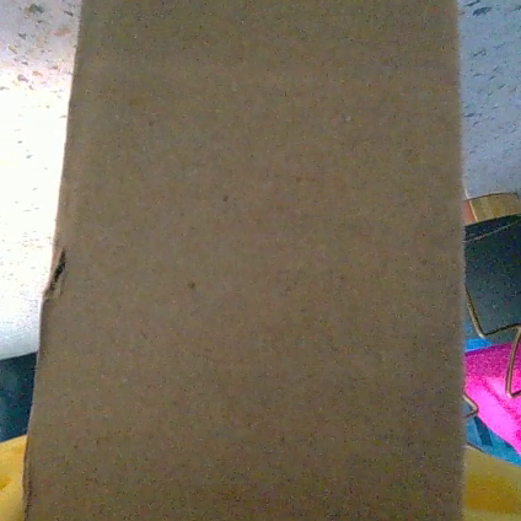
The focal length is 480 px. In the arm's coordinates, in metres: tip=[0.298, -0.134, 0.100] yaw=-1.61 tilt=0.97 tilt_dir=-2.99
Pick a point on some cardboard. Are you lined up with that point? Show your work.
Cardboard: pixel (248, 392)
Where the gripper would land if lowered vertically: (112, 37)
Error right in the picture ≈ 0.006 m
Error up in the picture ≈ 0.042 m, ignoring height (the point only appears below the landing spot because of the viewpoint)
Picture right, in the arm's axes = (cos(yaw), sin(yaw)) = (cos(-1.61), sin(-1.61)) = (-0.039, -0.999)
Picture up, in the arm's axes = (-sin(yaw), cos(yaw)) = (0.999, -0.039)
Move = error right * picture right + error up * picture up = 0.006 * (-0.039, -0.999) + 0.042 * (0.999, -0.039) = (0.042, -0.008) m
New position = tip + move = (0.298, -0.134) + (0.042, -0.008) = (0.340, -0.142) m
Distance to move = sqrt(0.042^2 + (-0.008)^2) = 0.043 m
Lined up (within 0.02 m)? 0.043 >= 0.02, so no
